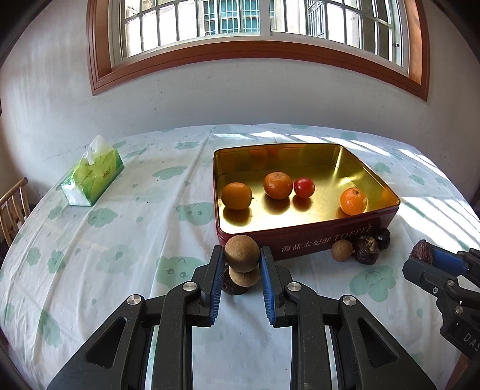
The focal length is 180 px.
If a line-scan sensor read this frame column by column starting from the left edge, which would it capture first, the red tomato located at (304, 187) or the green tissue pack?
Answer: the green tissue pack
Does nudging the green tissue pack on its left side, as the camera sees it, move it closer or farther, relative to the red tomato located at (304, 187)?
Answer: closer
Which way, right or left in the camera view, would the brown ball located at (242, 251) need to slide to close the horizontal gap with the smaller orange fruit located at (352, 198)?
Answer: right
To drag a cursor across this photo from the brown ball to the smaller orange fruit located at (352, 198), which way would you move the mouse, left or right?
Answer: right
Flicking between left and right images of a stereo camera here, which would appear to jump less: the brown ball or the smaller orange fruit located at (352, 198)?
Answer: the smaller orange fruit
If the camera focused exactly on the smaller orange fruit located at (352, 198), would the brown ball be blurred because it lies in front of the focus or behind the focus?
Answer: in front of the focus
